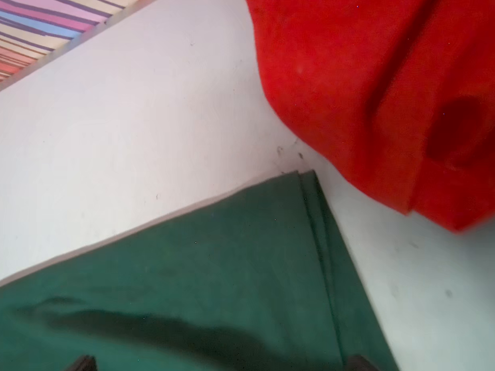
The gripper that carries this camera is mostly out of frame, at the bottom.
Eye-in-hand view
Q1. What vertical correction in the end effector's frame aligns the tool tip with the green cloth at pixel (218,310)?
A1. 0.051 metres down

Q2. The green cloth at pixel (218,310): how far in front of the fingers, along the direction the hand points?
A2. around 0.078 metres

